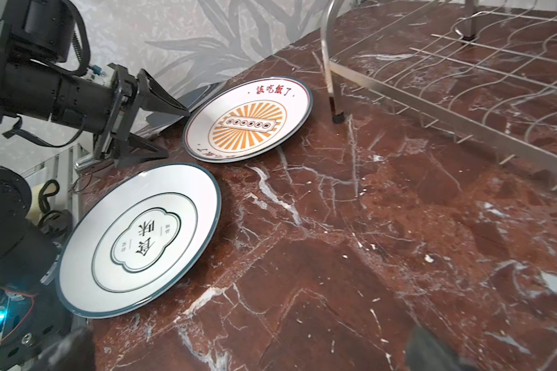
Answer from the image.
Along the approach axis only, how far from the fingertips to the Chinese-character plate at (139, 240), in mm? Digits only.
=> 232
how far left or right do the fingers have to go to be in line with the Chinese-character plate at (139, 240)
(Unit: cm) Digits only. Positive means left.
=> 12.3
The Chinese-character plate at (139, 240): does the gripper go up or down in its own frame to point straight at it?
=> down
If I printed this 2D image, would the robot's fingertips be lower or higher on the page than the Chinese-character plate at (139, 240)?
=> lower
